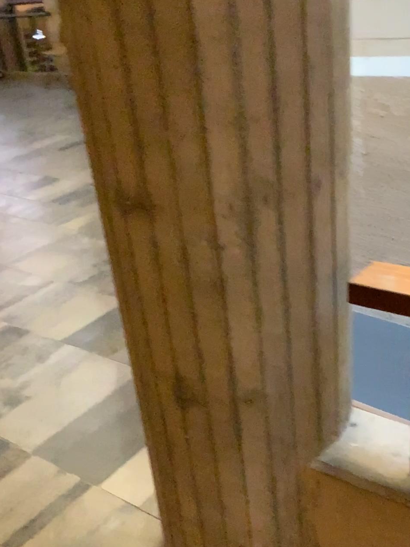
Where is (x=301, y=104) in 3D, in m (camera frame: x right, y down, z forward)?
(0.17, -0.29, 1.20)

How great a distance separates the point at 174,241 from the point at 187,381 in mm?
314

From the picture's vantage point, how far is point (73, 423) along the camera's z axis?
2549 mm

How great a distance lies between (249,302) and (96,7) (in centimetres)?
58

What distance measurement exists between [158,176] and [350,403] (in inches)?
30.8

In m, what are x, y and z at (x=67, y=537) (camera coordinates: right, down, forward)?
(-0.41, 0.79, 2.02)

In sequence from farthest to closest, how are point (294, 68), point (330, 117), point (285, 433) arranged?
1. point (285, 433)
2. point (330, 117)
3. point (294, 68)

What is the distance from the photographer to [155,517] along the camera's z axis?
6.63 ft

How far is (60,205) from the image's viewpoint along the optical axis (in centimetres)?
499

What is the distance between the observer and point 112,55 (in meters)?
1.18

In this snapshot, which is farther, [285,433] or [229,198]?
[285,433]

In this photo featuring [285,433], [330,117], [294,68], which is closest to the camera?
[294,68]

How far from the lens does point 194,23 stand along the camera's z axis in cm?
111

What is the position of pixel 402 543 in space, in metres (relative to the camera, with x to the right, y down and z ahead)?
(0.43, 0.58, 1.46)

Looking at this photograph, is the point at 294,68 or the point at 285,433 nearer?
the point at 294,68

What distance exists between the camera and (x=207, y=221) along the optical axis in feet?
4.12

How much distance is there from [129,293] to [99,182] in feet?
0.75

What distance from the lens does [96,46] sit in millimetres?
1185

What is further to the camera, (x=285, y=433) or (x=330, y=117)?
(x=285, y=433)

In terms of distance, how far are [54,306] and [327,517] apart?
2227 millimetres

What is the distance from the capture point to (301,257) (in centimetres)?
133

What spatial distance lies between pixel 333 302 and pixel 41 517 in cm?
124

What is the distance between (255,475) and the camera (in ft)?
4.99
